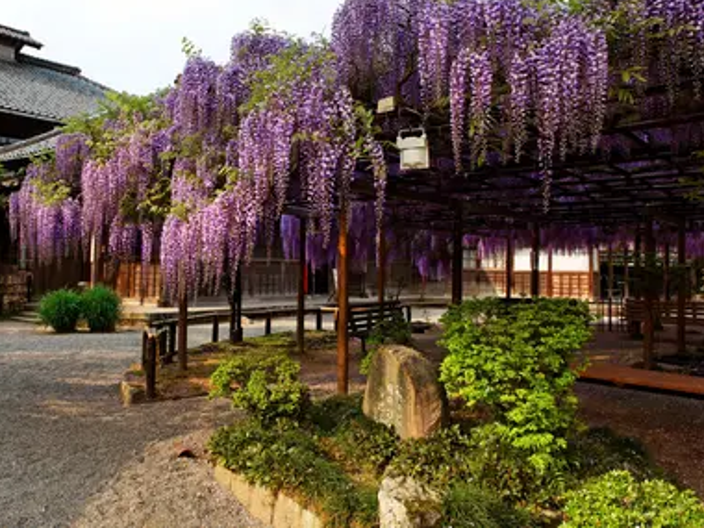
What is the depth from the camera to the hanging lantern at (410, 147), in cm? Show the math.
Opposite edges: (414, 128), (414, 170)
True span parallel to the image plane ≈ 34.3 cm
Span in the image = 170 − 128 = 42 px
Focal length ≈ 550 px
Distance from the camera = focal length × true span ÷ span in the image = 550 × 34.3 ÷ 42 = 449.2 cm
